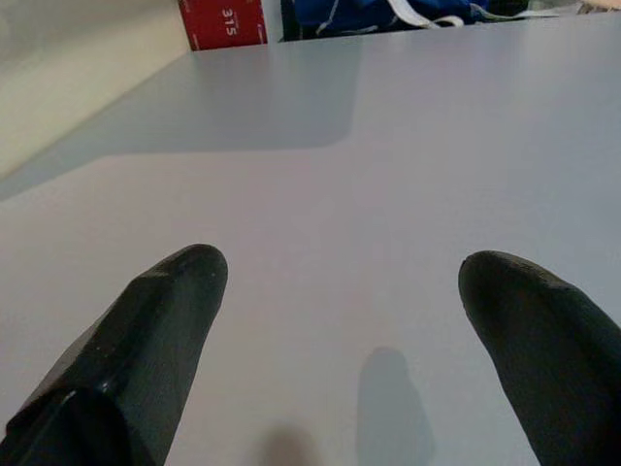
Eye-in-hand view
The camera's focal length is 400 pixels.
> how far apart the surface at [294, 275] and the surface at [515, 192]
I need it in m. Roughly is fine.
0.14 m.
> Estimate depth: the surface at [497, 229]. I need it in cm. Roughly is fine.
21 cm.
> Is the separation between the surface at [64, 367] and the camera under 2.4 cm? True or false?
False.
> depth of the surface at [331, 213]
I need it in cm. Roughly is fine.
24 cm.
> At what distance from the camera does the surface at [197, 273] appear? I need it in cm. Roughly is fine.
9 cm.
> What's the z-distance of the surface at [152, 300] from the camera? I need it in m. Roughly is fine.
0.07 m.
